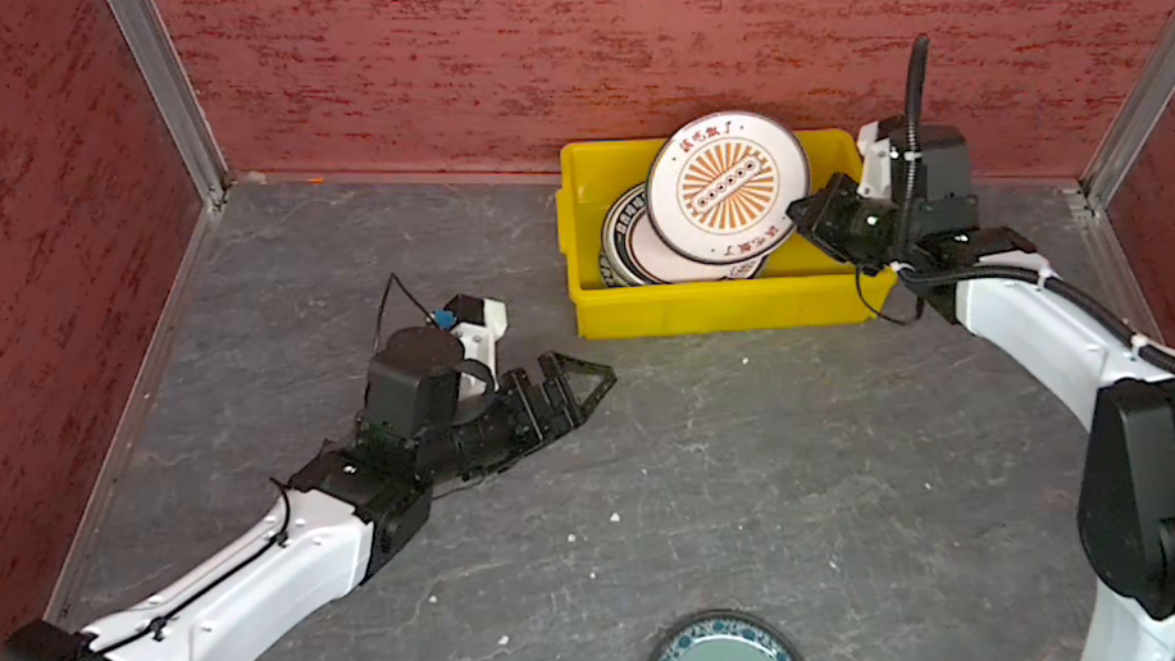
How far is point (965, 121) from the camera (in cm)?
121.2
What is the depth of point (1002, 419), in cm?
102.3
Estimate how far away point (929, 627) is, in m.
0.87
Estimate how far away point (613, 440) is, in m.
1.00
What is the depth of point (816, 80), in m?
1.16
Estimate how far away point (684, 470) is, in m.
0.98
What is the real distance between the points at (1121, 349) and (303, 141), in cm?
101.2
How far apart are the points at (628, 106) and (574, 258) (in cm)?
25.6
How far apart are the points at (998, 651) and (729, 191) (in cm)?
51.8
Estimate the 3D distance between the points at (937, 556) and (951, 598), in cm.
4.1
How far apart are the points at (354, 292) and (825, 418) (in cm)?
57.6
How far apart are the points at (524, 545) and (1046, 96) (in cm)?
85.1
